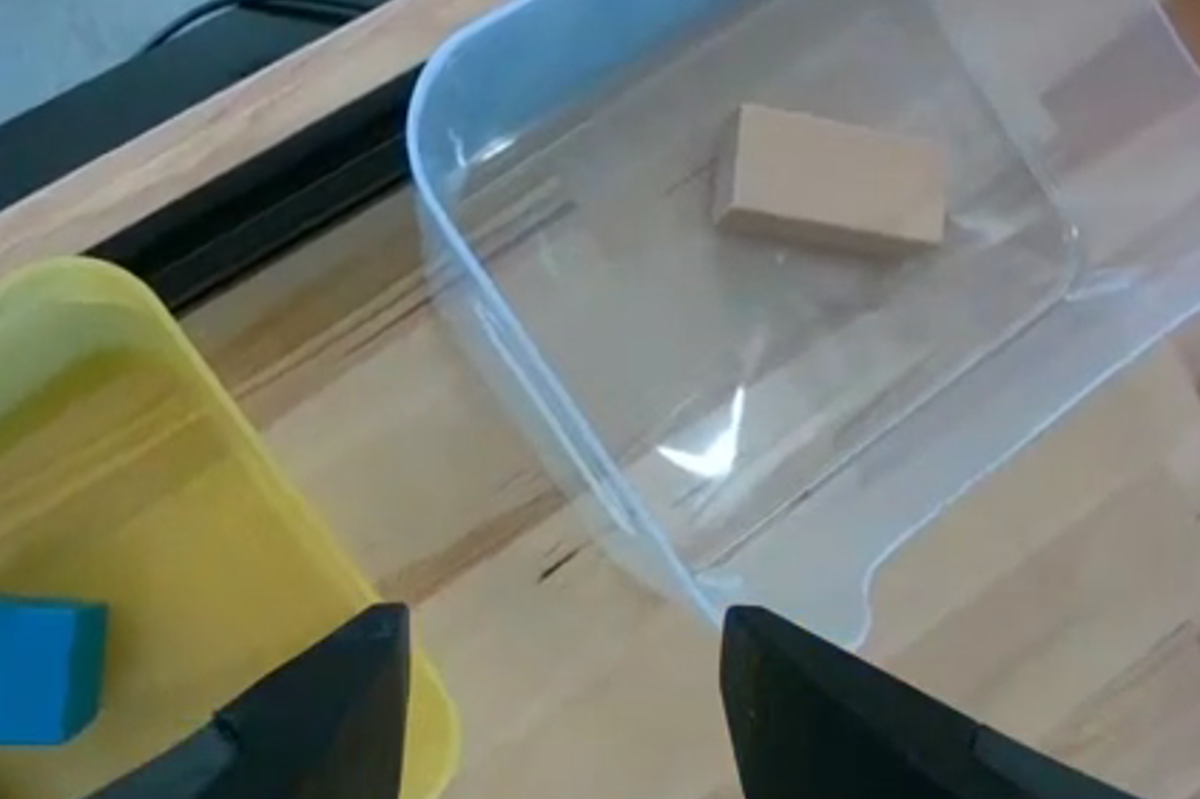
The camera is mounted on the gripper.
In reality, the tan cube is 3 centimeters wide.
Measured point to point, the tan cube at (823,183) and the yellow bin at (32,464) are 21 centimeters apart.
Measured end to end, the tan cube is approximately 6 centimeters.
